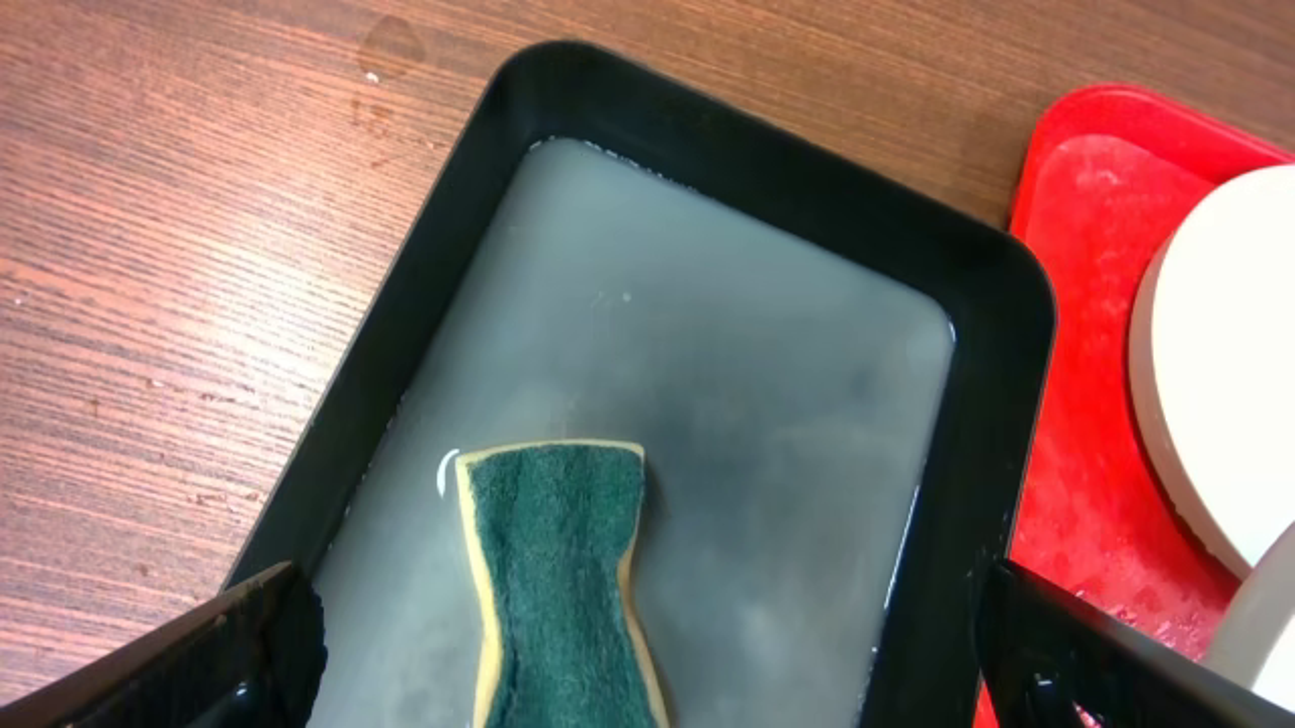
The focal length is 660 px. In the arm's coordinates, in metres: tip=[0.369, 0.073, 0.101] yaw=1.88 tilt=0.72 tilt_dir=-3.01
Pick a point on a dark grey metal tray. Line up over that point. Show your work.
Dark grey metal tray: at (769, 183)
Where the gripper would land: (595, 567)
Offset right in the image ~ 0.055 m
Offset up in the image ~ 0.123 m
Image right, in the arm's axes = (cos(yaw), sin(yaw)) = (cos(1.88), sin(1.88)) = (-0.304, 0.953)
Image up, in the arm's axes = (-sin(yaw), cos(yaw)) = (-0.953, -0.304)
Move = offset right * image right + offset up * image up = 0.055 * (-0.304, 0.953) + 0.123 * (-0.953, -0.304) = (-0.134, 0.015) m
Goal = tip + move = (0.369, 0.073) + (-0.134, 0.015) = (0.235, 0.088) m
Distance to move = sqrt((-0.134)**2 + 0.015**2) = 0.135 m
Lined up before moving (within 0.02 m)? 0.135 >= 0.02, so no
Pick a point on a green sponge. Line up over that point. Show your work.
Green sponge: at (557, 587)
Where the gripper would land: (595, 567)
Offset right in the image ~ -0.010 m
Offset up in the image ~ -0.005 m
Image right, in the arm's axes = (cos(yaw), sin(yaw)) = (cos(1.88), sin(1.88)) = (-0.304, 0.953)
Image up, in the arm's axes = (-sin(yaw), cos(yaw)) = (-0.953, -0.304)
Move = offset right * image right + offset up * image up = -0.010 * (-0.304, 0.953) + (-0.005) * (-0.953, -0.304) = (0.008, -0.008) m
Goal = tip + move = (0.369, 0.073) + (0.008, -0.008) = (0.377, 0.065) m
Distance to move = sqrt(0.008**2 + (-0.008)**2) = 0.011 m
Lined up before moving (within 0.02 m)? 0.011 < 0.02, so yes
